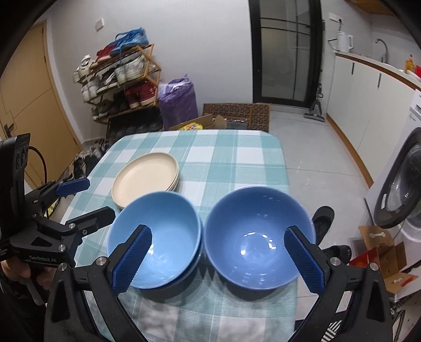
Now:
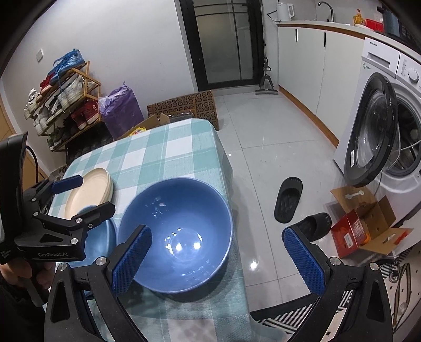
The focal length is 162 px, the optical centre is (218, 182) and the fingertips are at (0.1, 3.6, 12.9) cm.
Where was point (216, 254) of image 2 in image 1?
[283, 267]
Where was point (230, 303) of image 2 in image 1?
[281, 306]
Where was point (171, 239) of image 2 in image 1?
[242, 240]
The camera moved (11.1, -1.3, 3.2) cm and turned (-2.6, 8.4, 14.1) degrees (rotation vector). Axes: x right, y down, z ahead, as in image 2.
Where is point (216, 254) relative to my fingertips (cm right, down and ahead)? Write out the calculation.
In image 1: (283, 267)
Lens distortion: too large to triangulate
Depth by eye ~ 20.7 cm
Right of the camera ~ -0.1 cm
Down from the camera ~ 9.9 cm
Offset = (right, down, depth) - fingertips = (-0.1, 9.9, 20.7) - (0.1, 3.6, 12.9) = (-0.2, 6.3, 7.8) cm
Between the fingers? no
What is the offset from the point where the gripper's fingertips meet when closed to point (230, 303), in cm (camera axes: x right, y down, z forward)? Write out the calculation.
In image 1: (281, 306)
Lens distortion: too large to triangulate
Depth by eye ~ 19.7 cm
Right of the camera ~ 1.9 cm
Down from the camera ~ 18.6 cm
Offset = (right, down, depth) - fingertips = (1.9, 18.6, 19.7) - (0.1, 3.6, 12.9) = (1.8, 15.0, 6.8) cm
Between the fingers? no
